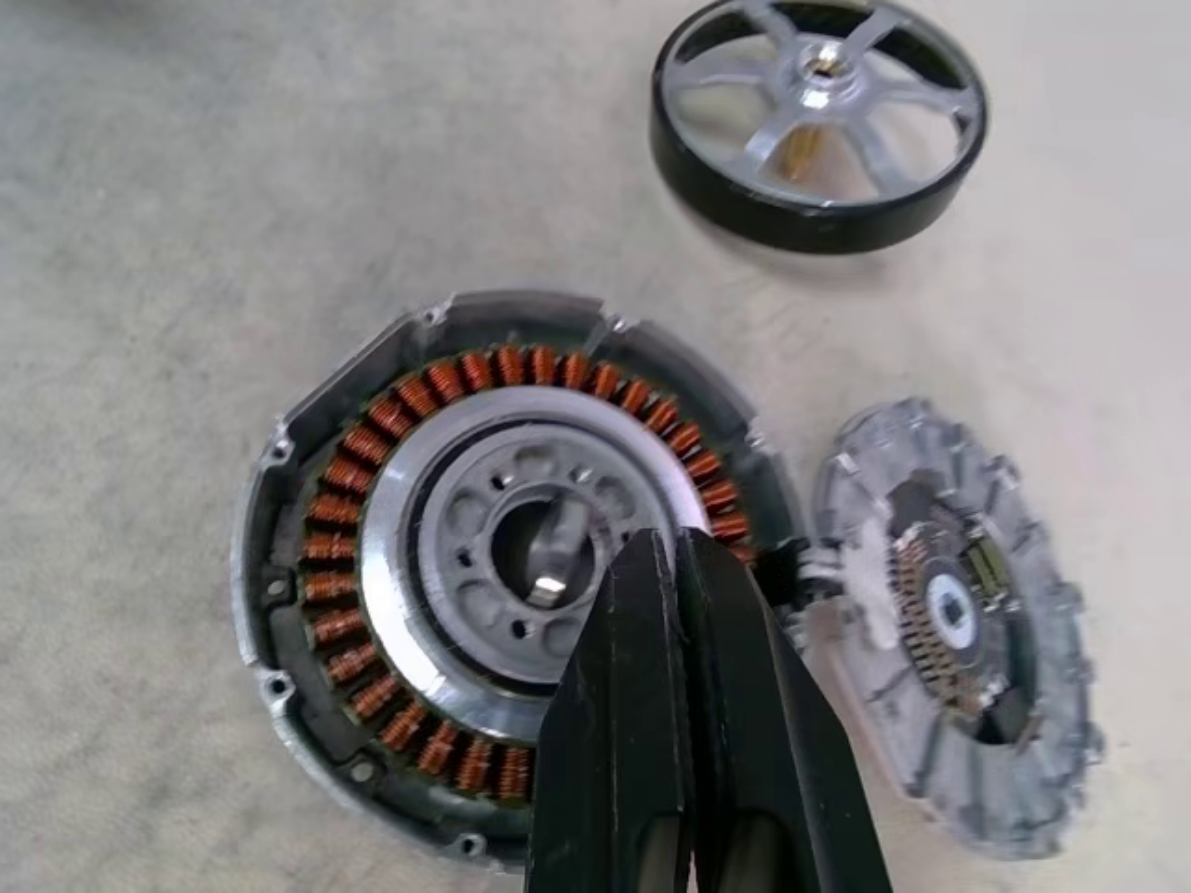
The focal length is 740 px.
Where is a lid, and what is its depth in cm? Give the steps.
Pixel: (961, 661)
Edges: (851, 421), (1060, 832)
Span in pixels = √((1060 - 851)² + (832 - 421)²) = 461 px
Physical span ≈ 8.2 cm
Depth = focal length · physical span / span in pixels = 740 · 8.2 / 461 = 13.2 cm
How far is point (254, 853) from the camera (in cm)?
10.7
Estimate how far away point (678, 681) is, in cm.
6.8
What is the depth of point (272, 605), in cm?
10.7
